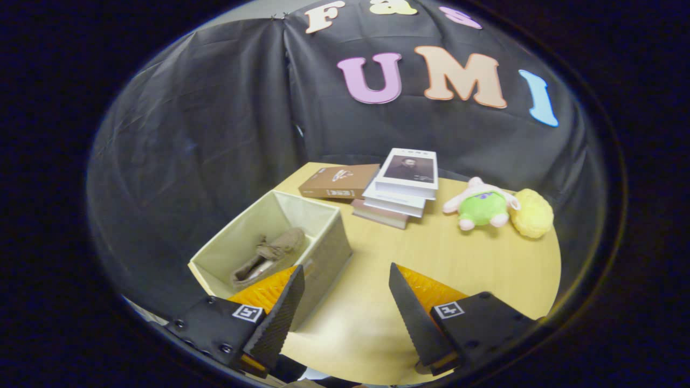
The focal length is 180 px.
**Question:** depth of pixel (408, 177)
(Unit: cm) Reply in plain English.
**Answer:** From where the picture was taken, pixel (408, 177) is about 46.8 centimetres away.

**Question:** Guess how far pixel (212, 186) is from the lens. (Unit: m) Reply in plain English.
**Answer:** From the lens, pixel (212, 186) is about 0.630 metres away.

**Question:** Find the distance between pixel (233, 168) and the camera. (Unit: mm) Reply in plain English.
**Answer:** The depth of pixel (233, 168) is 710 millimetres.

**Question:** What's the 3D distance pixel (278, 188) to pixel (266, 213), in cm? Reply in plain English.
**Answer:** The segment joining pixel (278, 188) and pixel (266, 213) has a length of 41.5 centimetres.

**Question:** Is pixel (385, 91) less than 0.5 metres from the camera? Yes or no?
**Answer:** No.

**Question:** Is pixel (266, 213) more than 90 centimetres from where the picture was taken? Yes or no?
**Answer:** No.

